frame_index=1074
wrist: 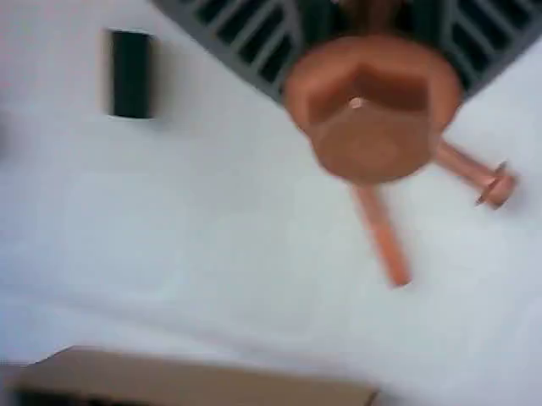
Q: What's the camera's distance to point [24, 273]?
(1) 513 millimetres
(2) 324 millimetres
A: 1
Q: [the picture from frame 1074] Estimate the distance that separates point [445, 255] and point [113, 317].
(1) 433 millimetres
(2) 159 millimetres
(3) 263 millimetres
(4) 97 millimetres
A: 1
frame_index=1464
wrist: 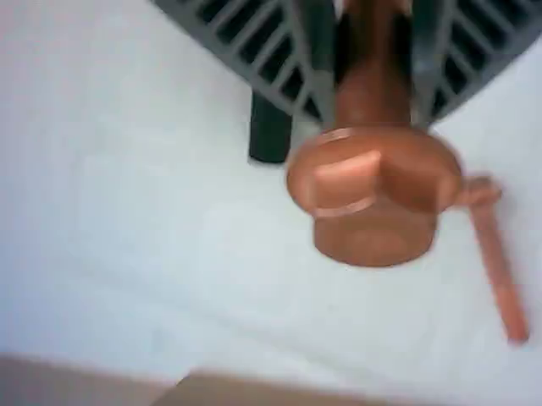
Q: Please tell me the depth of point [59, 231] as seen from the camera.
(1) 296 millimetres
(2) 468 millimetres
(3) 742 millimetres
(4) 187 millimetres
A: 2
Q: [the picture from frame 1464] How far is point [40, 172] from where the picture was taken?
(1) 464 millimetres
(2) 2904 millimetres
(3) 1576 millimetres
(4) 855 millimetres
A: 1
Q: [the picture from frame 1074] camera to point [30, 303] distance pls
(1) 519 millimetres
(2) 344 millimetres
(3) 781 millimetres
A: 1
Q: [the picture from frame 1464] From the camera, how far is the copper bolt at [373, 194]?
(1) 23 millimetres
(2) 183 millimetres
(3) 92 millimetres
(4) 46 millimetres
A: 2
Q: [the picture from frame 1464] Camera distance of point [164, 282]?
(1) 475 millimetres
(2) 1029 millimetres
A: 1
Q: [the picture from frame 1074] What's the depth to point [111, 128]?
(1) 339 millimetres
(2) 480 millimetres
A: 2
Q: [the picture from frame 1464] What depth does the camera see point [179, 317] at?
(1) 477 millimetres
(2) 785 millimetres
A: 1
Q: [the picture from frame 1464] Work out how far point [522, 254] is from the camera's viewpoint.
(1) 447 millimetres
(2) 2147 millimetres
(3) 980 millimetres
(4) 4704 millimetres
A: 1
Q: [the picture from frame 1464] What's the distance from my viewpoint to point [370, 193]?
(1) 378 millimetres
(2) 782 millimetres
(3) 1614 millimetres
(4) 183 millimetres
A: 4
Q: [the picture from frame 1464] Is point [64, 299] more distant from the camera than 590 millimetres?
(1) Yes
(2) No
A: 2
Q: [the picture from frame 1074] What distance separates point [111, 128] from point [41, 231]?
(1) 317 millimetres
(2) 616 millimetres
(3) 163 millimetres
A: 3
